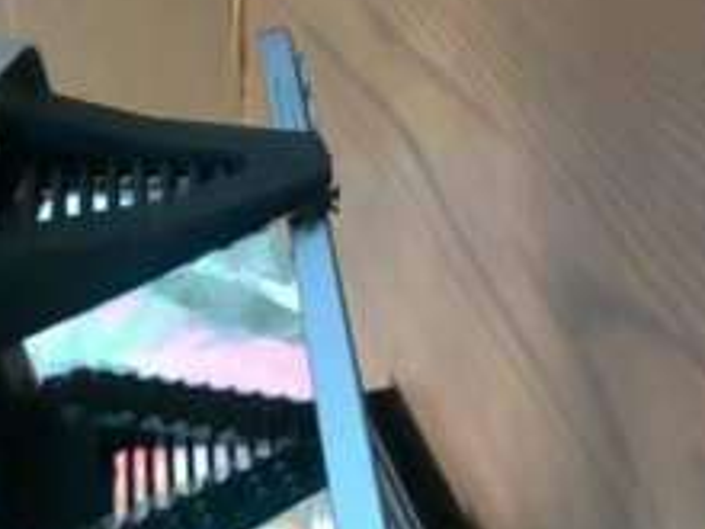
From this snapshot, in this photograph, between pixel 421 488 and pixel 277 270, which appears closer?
pixel 421 488

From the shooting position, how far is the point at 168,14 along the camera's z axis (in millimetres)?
802

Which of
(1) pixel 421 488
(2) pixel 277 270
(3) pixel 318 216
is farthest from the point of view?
(2) pixel 277 270

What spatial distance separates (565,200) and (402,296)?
0.622ft

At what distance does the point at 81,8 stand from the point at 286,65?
620 mm

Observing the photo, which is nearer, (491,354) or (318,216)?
(318,216)

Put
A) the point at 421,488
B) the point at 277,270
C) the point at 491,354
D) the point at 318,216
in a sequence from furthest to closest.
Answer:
the point at 277,270
the point at 421,488
the point at 491,354
the point at 318,216

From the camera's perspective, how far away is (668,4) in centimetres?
29.7

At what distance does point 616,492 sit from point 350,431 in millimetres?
234

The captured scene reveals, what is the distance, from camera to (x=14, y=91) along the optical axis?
7.35 inches

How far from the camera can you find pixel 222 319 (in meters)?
1.005

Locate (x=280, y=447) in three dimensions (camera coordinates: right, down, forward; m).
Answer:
(-0.017, 0.041, 0.232)

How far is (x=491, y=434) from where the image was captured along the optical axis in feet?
1.517

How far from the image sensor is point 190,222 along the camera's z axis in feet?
0.553

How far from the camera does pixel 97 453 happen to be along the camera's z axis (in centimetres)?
23.6

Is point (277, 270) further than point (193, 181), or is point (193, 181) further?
point (277, 270)

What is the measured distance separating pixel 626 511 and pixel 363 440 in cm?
23.4

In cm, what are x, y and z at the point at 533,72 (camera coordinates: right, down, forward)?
(6.2, -6.8, 37.8)

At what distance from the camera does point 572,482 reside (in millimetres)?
399

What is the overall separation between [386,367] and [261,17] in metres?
0.301

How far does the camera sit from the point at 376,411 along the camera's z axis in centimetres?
58.4

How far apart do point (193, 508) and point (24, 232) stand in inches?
3.42

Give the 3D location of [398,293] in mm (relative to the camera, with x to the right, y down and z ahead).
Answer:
(22, 15, 553)
